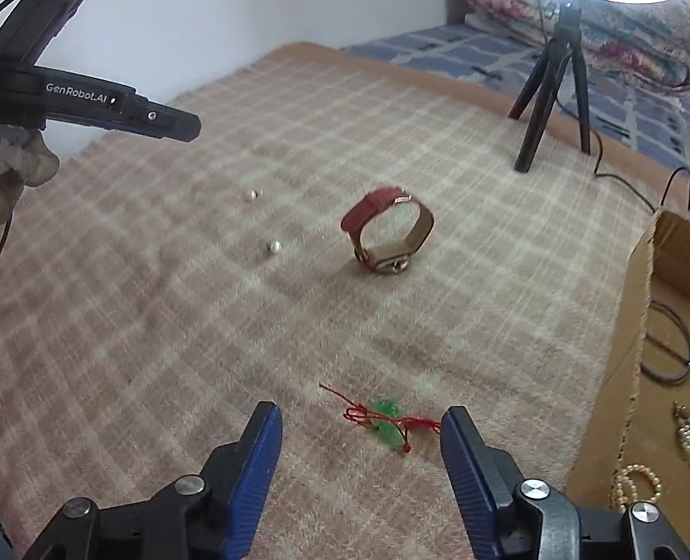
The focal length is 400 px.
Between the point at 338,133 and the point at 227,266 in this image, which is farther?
the point at 338,133

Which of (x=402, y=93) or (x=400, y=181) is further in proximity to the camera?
(x=402, y=93)

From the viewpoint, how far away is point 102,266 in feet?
0.96

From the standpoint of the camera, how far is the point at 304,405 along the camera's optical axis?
21.2 centimetres

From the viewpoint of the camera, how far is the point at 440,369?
8.87 inches

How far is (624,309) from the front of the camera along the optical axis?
231 mm

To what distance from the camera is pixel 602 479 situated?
0.13 m

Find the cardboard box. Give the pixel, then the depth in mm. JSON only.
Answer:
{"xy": [617, 375], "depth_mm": 178}

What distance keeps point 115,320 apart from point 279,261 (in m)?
0.13

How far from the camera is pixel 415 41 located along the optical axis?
2.715ft

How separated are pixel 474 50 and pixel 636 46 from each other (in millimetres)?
490

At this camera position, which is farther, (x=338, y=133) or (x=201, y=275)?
(x=338, y=133)

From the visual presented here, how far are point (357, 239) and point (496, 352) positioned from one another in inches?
4.54

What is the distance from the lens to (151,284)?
0.28m

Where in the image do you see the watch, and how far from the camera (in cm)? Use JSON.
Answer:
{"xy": [389, 234], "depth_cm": 30.6}

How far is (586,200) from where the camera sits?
34.6cm

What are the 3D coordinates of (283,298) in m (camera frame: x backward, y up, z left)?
(-0.265, -0.013, 0.041)

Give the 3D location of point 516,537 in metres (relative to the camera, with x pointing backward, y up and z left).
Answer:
(-0.060, -0.050, -0.034)

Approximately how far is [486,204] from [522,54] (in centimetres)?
75.6
